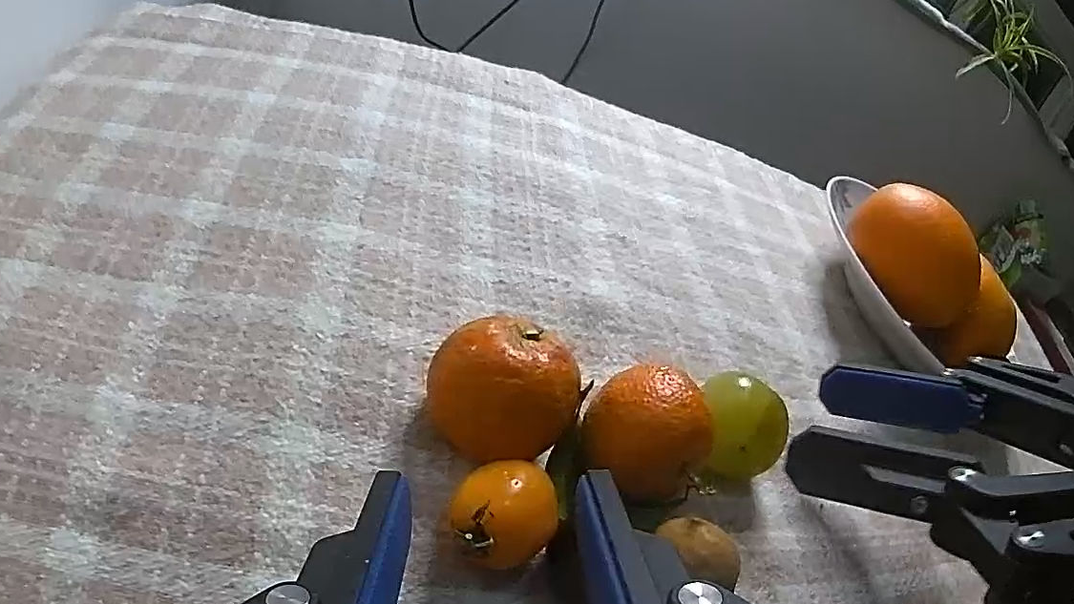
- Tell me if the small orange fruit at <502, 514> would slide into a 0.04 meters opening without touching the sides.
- Yes
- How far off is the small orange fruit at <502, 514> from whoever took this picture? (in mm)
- 121 millimeters
